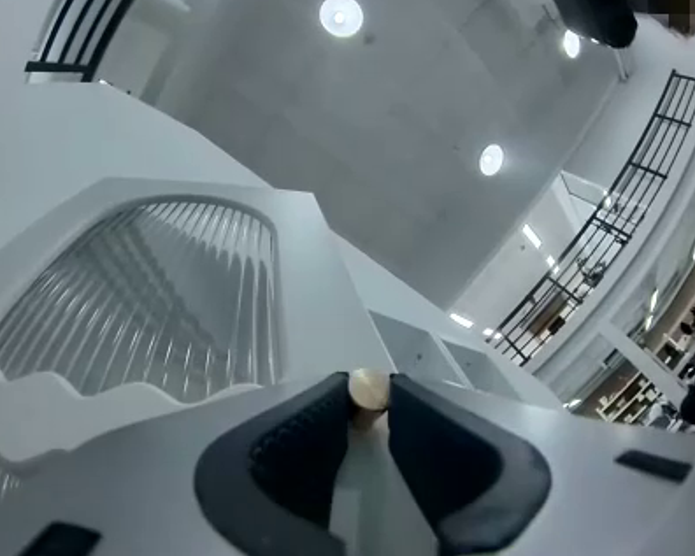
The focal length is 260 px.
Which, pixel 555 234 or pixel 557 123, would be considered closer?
pixel 557 123

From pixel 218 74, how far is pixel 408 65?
2.967m

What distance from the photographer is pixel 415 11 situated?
2.879m

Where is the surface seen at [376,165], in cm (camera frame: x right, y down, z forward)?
(51.3, -202.5, 449.1)

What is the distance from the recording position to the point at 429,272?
5.913 metres

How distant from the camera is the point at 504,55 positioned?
11.087 ft

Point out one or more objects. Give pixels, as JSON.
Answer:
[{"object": "small brass knob", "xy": [369, 386]}]

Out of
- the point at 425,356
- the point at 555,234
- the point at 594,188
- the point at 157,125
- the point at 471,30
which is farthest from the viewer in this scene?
the point at 555,234

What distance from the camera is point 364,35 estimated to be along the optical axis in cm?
306.7

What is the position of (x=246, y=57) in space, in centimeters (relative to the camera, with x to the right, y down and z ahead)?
(-151.2, -313.9, 295.5)

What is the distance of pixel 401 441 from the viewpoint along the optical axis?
95 millimetres

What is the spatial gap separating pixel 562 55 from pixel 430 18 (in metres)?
3.105

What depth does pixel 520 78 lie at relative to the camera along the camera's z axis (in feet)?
11.956

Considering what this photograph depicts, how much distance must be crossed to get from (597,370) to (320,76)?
22.042 feet

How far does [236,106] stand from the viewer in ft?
11.137

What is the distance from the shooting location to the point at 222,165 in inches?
56.48

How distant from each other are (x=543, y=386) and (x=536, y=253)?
488.0cm

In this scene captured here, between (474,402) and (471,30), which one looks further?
(471,30)
